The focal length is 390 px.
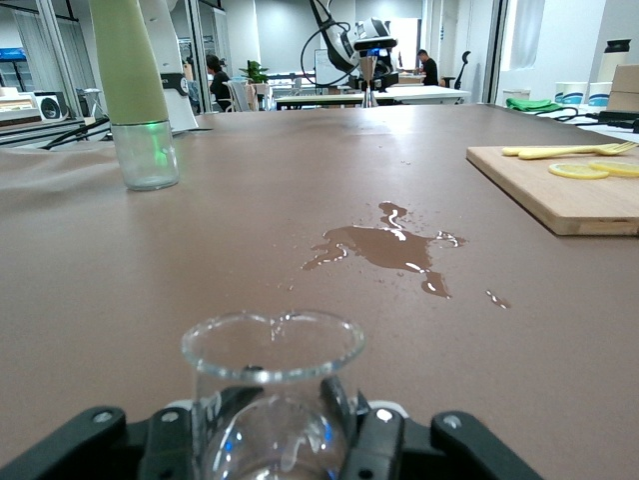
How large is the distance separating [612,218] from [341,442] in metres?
0.31

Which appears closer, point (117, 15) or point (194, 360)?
point (194, 360)

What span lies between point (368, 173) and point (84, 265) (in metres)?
0.36

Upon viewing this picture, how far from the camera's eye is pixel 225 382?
0.406ft

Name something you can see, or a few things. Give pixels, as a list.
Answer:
- white desk (438,93)
- clear glass (272,386)

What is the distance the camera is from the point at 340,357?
0.17 meters

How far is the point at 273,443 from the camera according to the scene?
120mm

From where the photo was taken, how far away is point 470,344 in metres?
0.19

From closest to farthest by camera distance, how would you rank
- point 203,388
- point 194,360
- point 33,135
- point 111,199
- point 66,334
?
point 203,388 → point 194,360 → point 66,334 → point 111,199 → point 33,135

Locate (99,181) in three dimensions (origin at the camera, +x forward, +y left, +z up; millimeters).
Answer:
(558, 324, 87)

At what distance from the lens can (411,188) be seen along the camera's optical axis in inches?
18.08

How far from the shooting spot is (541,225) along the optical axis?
0.34m

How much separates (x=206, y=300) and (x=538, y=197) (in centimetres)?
30.6

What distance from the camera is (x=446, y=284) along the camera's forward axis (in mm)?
249

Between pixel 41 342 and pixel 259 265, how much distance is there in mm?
137

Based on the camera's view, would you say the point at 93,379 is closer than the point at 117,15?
Yes

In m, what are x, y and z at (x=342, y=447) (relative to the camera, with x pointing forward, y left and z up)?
(0.094, -0.005, -0.050)

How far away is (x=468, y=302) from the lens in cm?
22.9
